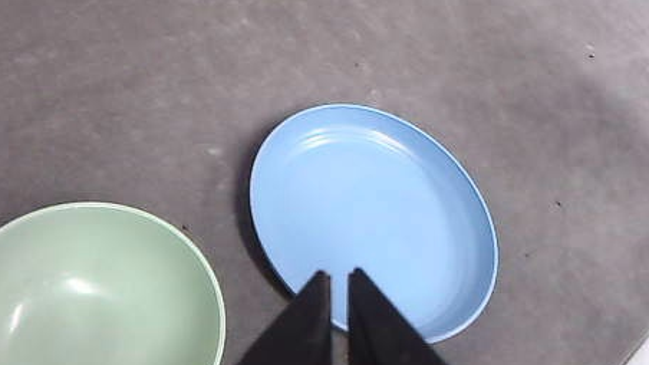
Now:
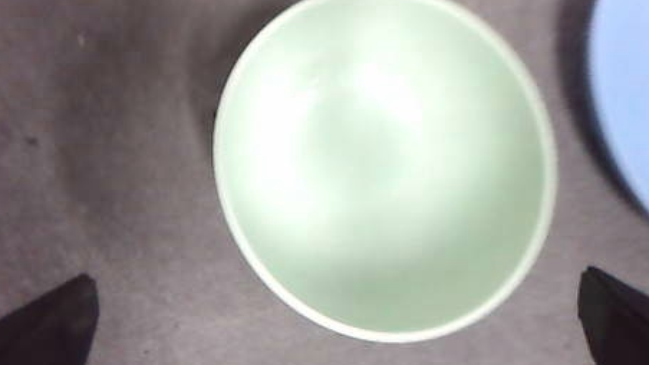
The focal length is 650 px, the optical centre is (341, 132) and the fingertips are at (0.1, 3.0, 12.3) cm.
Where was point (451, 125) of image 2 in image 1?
[152, 298]
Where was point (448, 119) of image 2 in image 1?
[149, 294]
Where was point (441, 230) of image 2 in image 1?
out of view
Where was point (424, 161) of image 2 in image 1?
[136, 332]
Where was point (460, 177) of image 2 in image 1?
[166, 335]
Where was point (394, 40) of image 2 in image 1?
[88, 244]
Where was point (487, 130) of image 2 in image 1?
[179, 291]
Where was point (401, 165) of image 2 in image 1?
[115, 341]
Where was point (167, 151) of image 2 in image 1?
out of view
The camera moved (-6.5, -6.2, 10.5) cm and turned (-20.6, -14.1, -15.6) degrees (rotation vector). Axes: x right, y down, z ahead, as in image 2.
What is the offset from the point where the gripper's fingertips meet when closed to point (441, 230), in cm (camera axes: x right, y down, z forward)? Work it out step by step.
Same point in image 1: out of view, so can't triangulate
Estimated depth ~ 28.9 cm
Right of the camera = (x - centre x) * depth / focal length = (441 - 341) * 28.9 / 650 = 4.4 cm
Down from the camera = (y - centre y) * depth / focal length = (230 - 132) * 28.9 / 650 = 4.4 cm
Offset = (right, down, depth) - fingertips = (4.4, 4.4, 28.9) - (0.1, 3.0, 12.3) = (4.3, 1.4, 16.6) cm
Would the fingertips close on that exact spot? no
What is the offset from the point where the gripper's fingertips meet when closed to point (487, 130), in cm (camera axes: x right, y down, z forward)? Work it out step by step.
Same point in image 1: (179, 291)
Lens distortion: small
Corrected for the turn = (179, 291) rotated by (20.6, 14.1, 15.6) degrees = (339, 28)
Disparity in x = 339 - 487 = -148 px
Pixels from centre = 339 - 341 = -2 px
Depth = (focal length * move right - pixels from centre * move ahead) / disparity = (650 * (-6.5) - (-2) * 10.5) / (-148) = (-4225 - (-21)) / (-148) = -4204 / (-148) = 28.4 cm
Right of the camera = (x - centre x) * depth / focal length = (487 - 341) * 28.4 / 650 = 6.4 cm
Down from the camera = (y - centre y) * depth / focal length = (130 - 132) * 28.4 / 650 = -0.1 cm
Offset = (right, down, depth) - fingertips = (6.4, -0.1, 28.4) - (0.1, 3.0, 12.3) = (6.3, -3.1, 16.1) cm
Would the fingertips close on that exact spot? no
